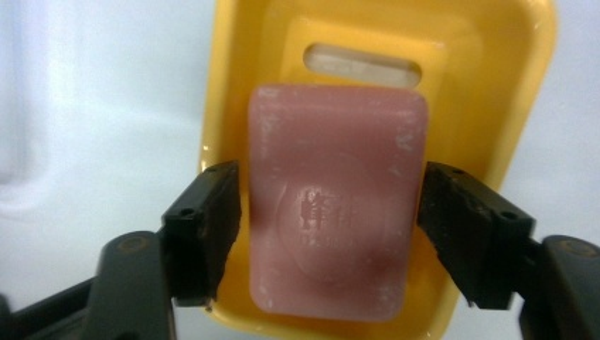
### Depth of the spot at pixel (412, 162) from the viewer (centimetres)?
About 7.4 cm

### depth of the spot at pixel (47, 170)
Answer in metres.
About 0.140 m

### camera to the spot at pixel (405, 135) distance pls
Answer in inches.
About 2.8 in

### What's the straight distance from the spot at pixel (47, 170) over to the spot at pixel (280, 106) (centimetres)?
About 13.1 cm

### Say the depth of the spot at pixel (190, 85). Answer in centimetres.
About 12.6 cm

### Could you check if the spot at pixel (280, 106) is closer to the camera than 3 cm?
No

